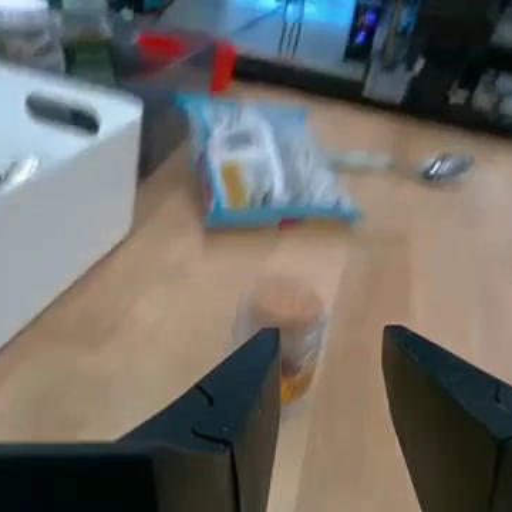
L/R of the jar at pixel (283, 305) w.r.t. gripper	left
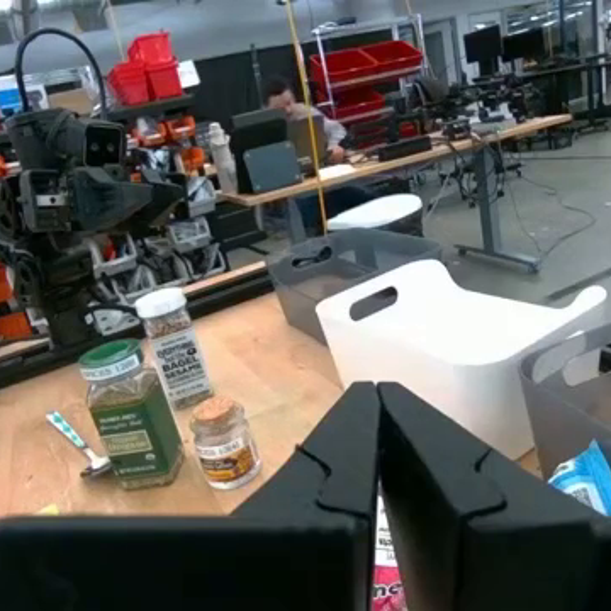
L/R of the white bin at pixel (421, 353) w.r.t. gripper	right
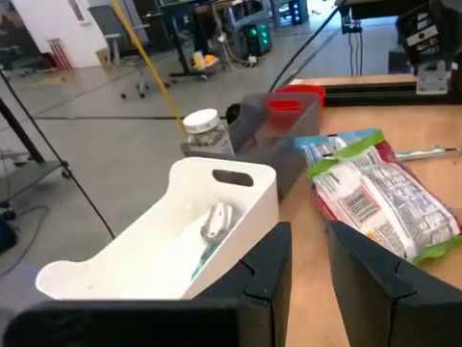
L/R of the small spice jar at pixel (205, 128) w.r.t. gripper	left
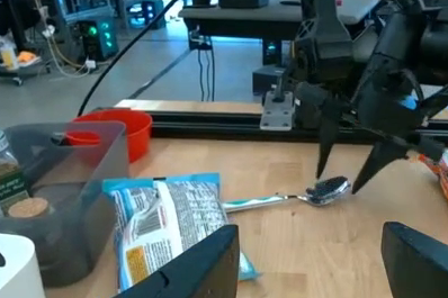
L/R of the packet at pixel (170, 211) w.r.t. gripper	left
